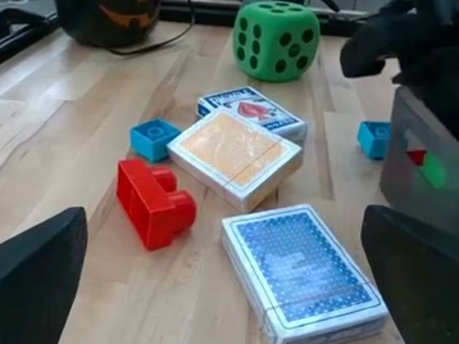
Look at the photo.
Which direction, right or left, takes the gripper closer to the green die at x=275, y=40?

right

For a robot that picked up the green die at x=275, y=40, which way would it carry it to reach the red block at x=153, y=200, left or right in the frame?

left

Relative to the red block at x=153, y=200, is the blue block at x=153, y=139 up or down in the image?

up

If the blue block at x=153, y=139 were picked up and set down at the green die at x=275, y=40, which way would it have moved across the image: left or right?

right

